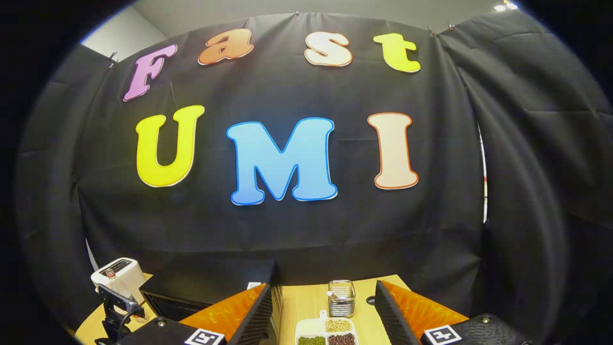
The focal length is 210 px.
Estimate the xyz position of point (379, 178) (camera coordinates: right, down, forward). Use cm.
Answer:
(23.9, 2.0, 64.8)

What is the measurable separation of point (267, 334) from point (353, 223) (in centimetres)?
46.6

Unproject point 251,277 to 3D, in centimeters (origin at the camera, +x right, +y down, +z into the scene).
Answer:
(-13.6, 27.5, 41.9)

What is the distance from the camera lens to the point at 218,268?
0.456 metres

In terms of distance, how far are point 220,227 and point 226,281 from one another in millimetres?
271

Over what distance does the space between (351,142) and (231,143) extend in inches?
15.01

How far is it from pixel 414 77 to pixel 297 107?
484 millimetres

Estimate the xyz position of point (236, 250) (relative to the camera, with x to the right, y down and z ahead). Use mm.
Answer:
(-243, 295, 632)

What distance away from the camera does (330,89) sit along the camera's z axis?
64.4 cm

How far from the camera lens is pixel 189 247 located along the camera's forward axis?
0.622 metres

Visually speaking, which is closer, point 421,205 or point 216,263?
point 216,263

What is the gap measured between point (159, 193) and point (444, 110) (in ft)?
3.673

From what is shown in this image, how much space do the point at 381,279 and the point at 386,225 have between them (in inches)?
9.68

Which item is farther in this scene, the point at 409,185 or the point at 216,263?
the point at 409,185

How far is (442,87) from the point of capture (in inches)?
25.28

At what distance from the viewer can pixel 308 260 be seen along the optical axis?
2.107ft

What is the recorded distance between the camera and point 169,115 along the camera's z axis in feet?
2.028

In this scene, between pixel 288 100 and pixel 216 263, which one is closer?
pixel 216 263

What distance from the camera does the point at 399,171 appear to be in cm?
65.0

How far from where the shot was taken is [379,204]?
650 mm

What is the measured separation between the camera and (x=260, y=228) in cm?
63.7
